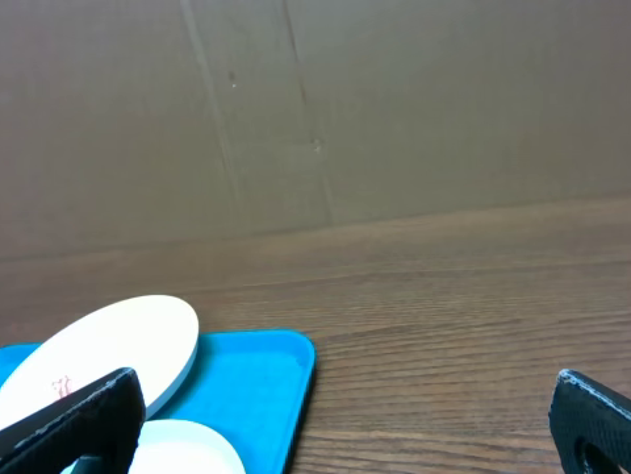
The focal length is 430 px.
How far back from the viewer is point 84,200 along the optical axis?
0.759m

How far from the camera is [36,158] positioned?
747mm

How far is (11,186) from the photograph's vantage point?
78.7cm

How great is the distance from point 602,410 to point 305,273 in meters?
0.471

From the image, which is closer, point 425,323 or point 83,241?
point 425,323

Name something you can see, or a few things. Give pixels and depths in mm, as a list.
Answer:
- table (467,329): 374 mm
- white plate (99,349): 455 mm

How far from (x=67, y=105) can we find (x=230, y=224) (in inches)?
12.18

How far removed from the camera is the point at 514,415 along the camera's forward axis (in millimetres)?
285

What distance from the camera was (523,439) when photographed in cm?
26.8

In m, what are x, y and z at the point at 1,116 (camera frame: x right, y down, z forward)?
(-0.510, -0.197, 0.726)

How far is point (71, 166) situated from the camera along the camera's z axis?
0.734 m

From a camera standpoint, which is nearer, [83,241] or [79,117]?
[79,117]

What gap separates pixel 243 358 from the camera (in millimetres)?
411

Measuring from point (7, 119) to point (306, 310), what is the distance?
62.1 centimetres

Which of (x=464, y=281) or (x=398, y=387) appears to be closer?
(x=398, y=387)

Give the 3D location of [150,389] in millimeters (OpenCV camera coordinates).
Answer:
(-146, 135, 388)

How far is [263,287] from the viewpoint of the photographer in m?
0.531

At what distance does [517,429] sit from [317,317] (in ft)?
0.728
